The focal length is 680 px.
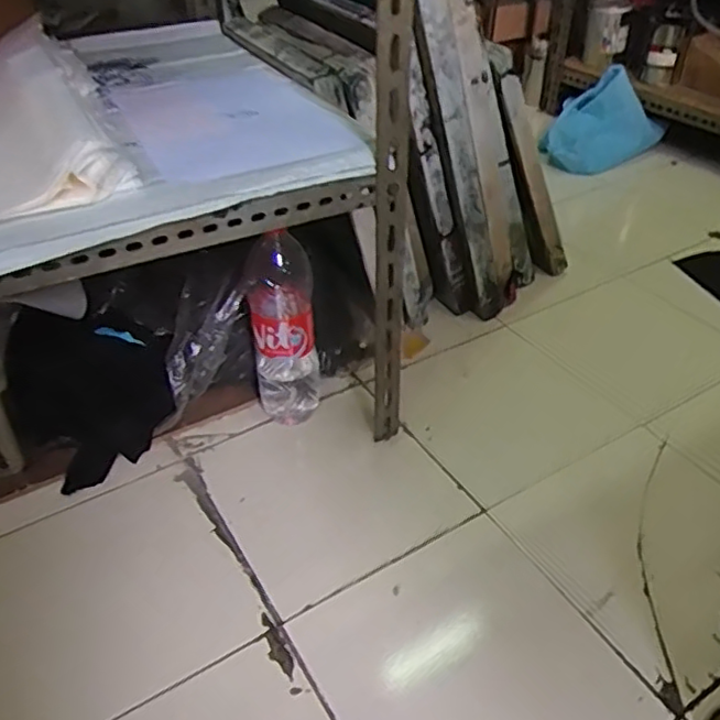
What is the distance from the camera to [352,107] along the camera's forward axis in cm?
91.1

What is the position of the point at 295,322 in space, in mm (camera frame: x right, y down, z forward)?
(-85, -50, 900)

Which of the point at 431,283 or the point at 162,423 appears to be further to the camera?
the point at 431,283

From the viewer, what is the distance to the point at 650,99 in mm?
1756

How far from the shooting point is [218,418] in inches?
40.49

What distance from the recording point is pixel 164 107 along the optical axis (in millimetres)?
936

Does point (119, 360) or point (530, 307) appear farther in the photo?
point (530, 307)

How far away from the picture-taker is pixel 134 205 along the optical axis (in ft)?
2.169

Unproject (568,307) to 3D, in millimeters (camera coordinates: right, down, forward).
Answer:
(392, -98, 1274)

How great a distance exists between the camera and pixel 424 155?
1.000 m

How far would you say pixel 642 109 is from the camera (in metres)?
1.764

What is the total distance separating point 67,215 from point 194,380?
1.285 ft

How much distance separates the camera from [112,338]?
105.5 cm

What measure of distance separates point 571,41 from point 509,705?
1907 millimetres

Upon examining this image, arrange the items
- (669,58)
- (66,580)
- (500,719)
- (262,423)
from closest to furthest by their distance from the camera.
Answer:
(500,719) < (66,580) < (262,423) < (669,58)

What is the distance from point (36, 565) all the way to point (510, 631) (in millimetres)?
617

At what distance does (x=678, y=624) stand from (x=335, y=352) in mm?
604

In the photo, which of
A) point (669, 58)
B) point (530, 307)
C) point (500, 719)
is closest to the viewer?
point (500, 719)

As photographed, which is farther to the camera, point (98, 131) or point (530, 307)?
point (530, 307)

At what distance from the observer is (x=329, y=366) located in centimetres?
109.6

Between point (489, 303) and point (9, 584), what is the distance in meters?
0.854

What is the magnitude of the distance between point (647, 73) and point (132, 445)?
61.46 inches

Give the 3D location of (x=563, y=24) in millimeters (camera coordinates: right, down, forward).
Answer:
(566, -933, 1888)
